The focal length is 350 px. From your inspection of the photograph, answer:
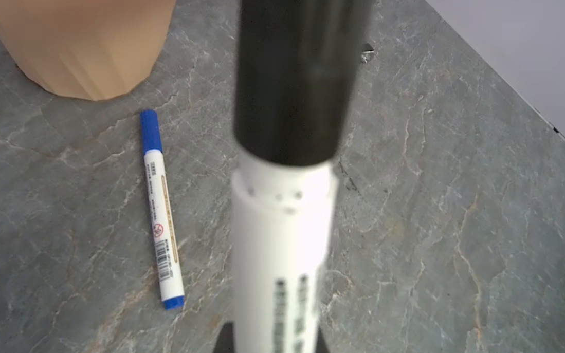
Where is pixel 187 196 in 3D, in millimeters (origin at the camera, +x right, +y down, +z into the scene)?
(-73, 14, 263)

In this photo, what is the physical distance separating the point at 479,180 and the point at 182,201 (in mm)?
328

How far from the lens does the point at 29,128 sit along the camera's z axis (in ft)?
0.770

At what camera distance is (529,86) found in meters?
0.572

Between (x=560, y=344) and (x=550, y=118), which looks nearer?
(x=560, y=344)

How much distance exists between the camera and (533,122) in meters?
0.504

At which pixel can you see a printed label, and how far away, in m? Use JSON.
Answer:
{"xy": [280, 336], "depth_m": 0.055}

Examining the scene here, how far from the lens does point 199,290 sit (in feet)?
0.791

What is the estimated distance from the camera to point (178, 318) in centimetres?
23.0

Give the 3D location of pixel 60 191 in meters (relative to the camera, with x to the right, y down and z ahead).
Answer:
(-0.151, 0.009, 0.228)

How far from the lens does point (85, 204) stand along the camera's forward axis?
0.231m

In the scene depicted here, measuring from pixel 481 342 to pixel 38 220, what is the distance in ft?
1.167

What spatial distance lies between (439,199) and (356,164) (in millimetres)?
97

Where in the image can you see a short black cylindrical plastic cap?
(301, 19)

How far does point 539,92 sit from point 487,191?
285 mm

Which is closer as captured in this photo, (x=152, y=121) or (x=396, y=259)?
(x=152, y=121)

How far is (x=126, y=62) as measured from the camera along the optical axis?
22.9cm

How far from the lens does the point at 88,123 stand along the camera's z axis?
0.253 metres
